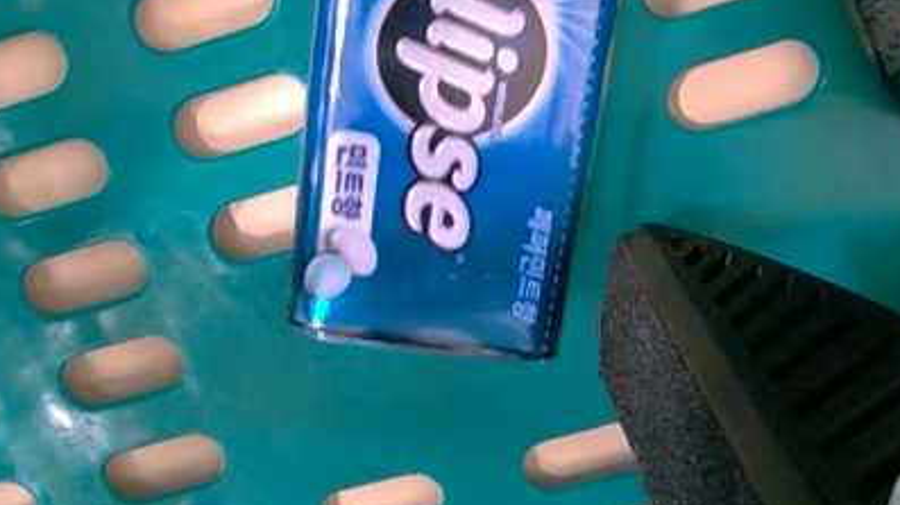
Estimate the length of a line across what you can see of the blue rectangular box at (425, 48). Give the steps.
True size ≈ 3.7 cm
Edge pixels: (317, 37), (603, 67)
Size in pixels = sqrt((603 - 317)^2 + (67 - 37)^2) = 288 px
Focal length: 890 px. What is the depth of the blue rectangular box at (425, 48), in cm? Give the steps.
Depth = focal length * true size / size in pixels = 890 * 3.7 / 288 = 11.4 cm
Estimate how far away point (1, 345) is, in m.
0.156
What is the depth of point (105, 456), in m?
0.161
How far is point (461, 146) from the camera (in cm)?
11.7
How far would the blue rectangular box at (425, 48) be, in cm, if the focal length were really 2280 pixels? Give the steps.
Depth = focal length * true size / size in pixels = 2280 * 3.7 / 288 = 29.3 cm
